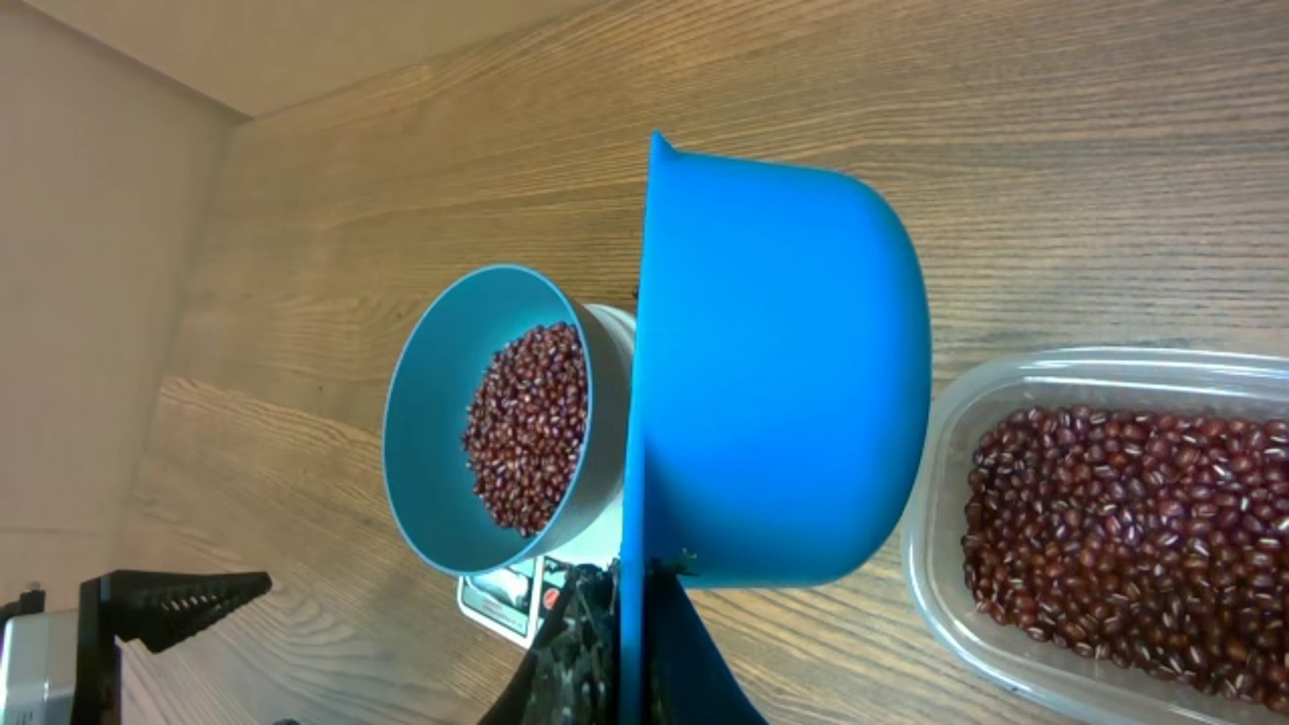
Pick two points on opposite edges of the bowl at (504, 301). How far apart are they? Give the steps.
Actual size ≈ 16.5 cm
Opposite edges: (505, 266), (505, 564)
Size in the image = 564 − 266 = 298 px
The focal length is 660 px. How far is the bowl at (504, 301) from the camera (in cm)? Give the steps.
Distance = focal length × actual size / size in the image = 660 × 16.5 / 298 = 36.5 cm
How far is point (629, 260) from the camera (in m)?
0.45
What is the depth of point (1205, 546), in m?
0.22
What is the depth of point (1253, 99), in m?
0.27
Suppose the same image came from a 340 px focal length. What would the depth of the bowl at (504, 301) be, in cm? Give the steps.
Distance = focal length × actual size / size in the image = 340 × 16.5 / 298 = 18.8 cm
